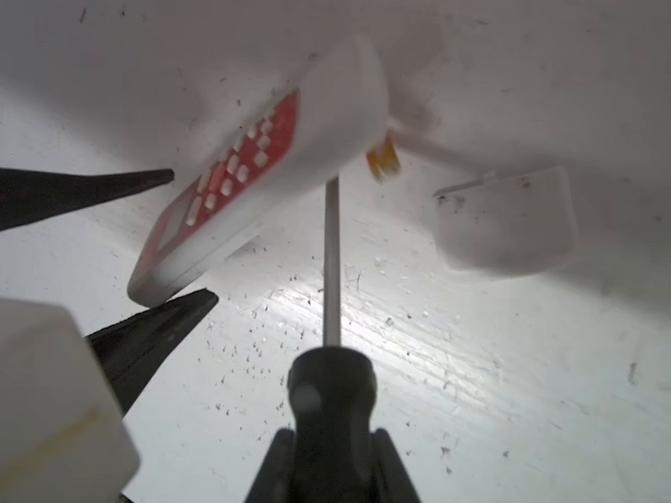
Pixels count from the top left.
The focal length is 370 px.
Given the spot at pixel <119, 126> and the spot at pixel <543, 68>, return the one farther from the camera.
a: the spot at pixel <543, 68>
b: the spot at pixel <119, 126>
b
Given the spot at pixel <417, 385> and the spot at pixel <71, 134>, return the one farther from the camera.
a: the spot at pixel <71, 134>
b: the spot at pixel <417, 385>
a
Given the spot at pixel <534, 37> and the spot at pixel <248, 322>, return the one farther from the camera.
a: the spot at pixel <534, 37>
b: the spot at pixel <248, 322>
b
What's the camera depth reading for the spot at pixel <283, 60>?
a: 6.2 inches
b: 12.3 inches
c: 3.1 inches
a
